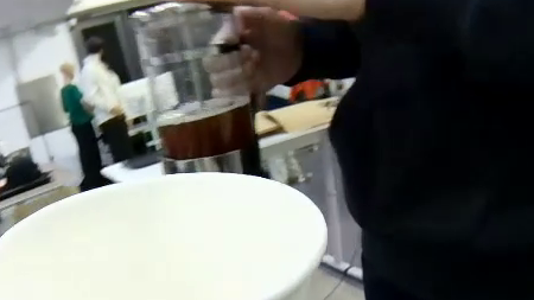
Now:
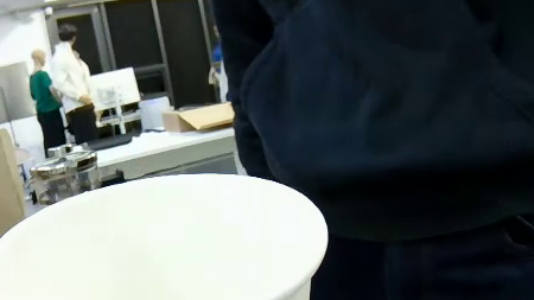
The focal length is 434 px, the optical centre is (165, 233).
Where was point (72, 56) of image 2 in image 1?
[102, 67]
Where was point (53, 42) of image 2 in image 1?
[81, 54]
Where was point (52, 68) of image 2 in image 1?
[82, 81]
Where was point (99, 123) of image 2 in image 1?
[131, 132]
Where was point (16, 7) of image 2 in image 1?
[39, 21]
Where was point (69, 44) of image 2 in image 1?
[97, 56]
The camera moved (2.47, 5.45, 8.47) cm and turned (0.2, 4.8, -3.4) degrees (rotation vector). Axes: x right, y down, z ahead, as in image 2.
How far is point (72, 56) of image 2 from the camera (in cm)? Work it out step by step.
In image 1: (102, 67)
Lens distortion: too large to triangulate
Estimated depth ≈ 388.0 cm
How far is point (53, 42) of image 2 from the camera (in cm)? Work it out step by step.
In image 1: (81, 54)
Lens distortion: too large to triangulate
Estimated depth ≈ 578.7 cm
